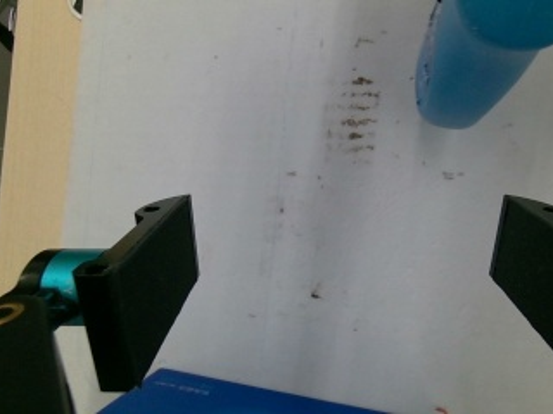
Can you tell how far point (230, 159) is from the camera?
A) 62.1cm B) 32.9cm
B

Point (232, 242): more than 20cm from the lens or not?
A) No B) Yes
B

Distance between point (227, 69) and point (232, 242) please
A) 30.0cm B) 3.7cm C) 7.5cm D) 15.0cm
D

